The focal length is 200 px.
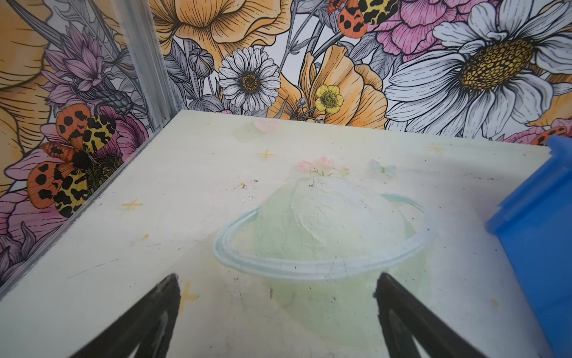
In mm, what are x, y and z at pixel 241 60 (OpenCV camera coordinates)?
(-76, -207, 395)

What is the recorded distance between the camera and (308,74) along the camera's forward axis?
15.68 inches

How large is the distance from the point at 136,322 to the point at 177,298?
0.088 feet

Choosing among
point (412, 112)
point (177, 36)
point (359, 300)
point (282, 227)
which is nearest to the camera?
point (359, 300)

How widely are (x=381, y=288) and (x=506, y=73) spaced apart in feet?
1.663

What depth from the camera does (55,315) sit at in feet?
0.543

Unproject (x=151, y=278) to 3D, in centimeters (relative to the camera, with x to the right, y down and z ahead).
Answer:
(-12.1, 9.3, 19.0)

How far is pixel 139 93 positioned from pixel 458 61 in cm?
60.0

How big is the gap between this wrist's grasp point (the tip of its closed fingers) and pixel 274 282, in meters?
0.111

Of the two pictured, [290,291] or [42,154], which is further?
[42,154]

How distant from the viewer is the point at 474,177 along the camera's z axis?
330 mm

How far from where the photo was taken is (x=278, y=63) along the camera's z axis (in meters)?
0.392

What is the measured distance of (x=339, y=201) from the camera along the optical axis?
27.3 cm

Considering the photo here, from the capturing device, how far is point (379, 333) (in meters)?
0.170

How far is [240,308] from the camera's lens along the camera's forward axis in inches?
6.98

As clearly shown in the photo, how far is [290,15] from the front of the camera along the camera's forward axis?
345mm

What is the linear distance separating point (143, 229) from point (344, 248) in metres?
0.227

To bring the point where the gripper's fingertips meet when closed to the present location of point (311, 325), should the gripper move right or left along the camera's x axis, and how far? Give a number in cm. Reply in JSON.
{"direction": "right", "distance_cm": 2.8}

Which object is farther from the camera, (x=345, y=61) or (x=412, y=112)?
(x=412, y=112)

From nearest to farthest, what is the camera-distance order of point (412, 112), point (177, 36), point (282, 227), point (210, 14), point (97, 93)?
1. point (282, 227)
2. point (97, 93)
3. point (210, 14)
4. point (177, 36)
5. point (412, 112)

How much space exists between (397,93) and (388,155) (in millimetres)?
134

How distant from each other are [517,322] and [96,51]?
583mm

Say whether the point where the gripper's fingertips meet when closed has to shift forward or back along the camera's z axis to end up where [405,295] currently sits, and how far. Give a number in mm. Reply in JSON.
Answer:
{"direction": "back", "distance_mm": 17}

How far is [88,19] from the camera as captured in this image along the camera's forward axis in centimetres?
28.3

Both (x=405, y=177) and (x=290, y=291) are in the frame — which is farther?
(x=405, y=177)

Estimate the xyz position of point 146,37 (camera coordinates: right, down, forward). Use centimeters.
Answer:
(-24.1, -22.9, 36.2)

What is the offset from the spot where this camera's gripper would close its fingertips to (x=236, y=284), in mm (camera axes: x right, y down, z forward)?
(-40, 48, 97)
